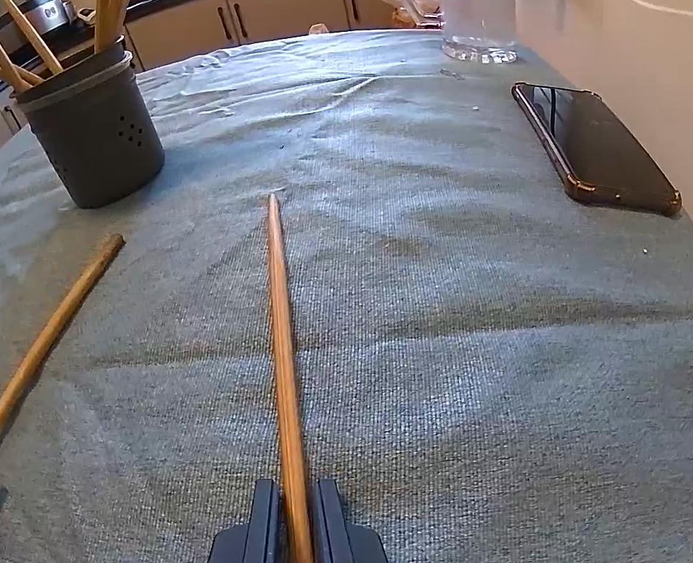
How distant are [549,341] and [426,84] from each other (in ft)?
0.86

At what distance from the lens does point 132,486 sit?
12.1 centimetres

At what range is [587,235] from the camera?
0.630 ft

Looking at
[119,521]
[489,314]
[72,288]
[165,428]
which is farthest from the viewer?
[72,288]

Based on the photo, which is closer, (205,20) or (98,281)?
(98,281)

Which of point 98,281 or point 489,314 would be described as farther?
point 98,281

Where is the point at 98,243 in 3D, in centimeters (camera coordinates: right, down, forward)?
(-14.3, -2.9, 22.7)

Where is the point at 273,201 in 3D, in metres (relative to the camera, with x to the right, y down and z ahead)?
(-0.037, -0.043, 0.226)

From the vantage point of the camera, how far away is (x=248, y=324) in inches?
6.62

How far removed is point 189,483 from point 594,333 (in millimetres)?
158

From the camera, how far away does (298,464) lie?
0.393ft

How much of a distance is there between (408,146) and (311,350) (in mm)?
158

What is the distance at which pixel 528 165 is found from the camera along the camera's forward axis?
0.24 meters

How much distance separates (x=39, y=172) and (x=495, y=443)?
434 mm

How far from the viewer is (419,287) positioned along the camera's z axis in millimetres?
174

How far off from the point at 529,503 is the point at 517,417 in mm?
29

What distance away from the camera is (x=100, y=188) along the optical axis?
249mm

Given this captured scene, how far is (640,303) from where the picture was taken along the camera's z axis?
15.9 centimetres

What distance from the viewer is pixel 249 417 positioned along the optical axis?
0.14 m

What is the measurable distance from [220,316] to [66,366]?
0.08 metres

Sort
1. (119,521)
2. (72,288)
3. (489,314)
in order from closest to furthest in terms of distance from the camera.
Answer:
(119,521) < (489,314) < (72,288)

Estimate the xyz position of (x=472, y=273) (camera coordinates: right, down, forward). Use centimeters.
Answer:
(5.2, -0.5, 17.7)

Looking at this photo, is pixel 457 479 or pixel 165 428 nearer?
pixel 457 479
